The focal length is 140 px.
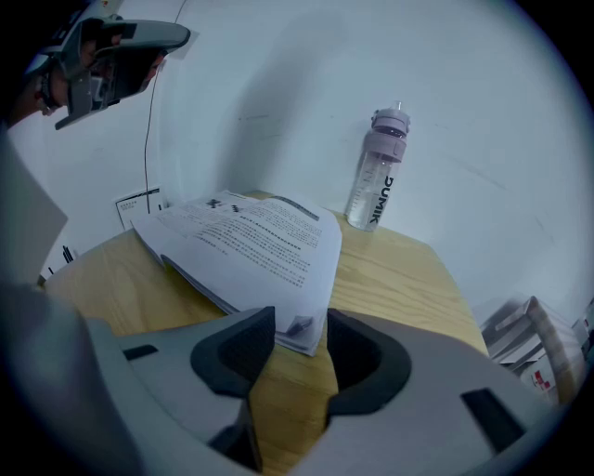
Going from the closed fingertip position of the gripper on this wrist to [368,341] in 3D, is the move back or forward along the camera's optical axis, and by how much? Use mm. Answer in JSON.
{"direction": "back", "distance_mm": 52}

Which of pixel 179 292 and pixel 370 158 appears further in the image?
pixel 370 158

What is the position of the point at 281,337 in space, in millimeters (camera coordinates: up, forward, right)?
(-85, 106, -15)

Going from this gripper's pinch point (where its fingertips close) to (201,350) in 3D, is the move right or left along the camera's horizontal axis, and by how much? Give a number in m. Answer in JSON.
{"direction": "left", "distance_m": 0.037}

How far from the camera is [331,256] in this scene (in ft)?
0.666

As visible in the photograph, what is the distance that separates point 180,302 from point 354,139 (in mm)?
463

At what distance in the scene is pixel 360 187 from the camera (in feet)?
1.013

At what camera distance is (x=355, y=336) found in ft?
0.207

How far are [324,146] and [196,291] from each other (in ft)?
1.391

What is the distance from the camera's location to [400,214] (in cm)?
33.4

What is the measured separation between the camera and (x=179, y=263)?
12.3cm

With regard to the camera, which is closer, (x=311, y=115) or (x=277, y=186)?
(x=311, y=115)

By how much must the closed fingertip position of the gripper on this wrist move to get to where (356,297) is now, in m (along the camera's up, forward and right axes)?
(-0.018, 0.046, 0.076)

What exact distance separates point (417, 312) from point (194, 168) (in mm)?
957

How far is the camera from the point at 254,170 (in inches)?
18.50

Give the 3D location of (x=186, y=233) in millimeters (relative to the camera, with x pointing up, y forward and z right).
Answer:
(6, 168, -160)

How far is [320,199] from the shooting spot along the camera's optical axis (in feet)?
1.374

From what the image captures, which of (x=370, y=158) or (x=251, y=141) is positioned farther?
(x=251, y=141)

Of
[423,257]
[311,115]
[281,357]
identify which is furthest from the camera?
[311,115]

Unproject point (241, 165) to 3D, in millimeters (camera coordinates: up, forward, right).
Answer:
(279, 480, -218)

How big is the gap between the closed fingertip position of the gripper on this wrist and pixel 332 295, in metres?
0.066

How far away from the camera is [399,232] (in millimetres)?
353

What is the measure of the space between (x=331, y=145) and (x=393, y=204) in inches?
9.12

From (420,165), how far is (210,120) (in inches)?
31.01

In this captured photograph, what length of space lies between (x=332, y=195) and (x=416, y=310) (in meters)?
0.344

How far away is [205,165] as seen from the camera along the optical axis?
0.554 meters

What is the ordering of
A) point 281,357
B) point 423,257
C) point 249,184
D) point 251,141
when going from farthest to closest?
1. point 249,184
2. point 251,141
3. point 423,257
4. point 281,357
